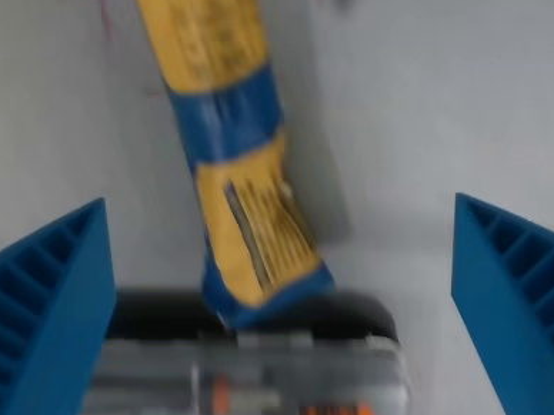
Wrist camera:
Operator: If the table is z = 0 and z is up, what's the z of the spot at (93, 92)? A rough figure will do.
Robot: Its height is 0 cm.
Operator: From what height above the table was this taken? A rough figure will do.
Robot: The camera is at 26 cm.
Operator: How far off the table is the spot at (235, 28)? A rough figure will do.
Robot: It's 3 cm up.
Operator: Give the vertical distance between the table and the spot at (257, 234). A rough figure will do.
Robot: It's 3 cm up.
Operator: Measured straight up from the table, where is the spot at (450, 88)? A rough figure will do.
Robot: It's 0 cm up.
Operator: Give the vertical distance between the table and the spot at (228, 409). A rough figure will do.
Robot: Its height is 2 cm.
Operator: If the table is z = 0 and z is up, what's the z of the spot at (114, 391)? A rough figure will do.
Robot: Its height is 2 cm.
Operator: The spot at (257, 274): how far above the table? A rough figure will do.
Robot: It's 3 cm up.
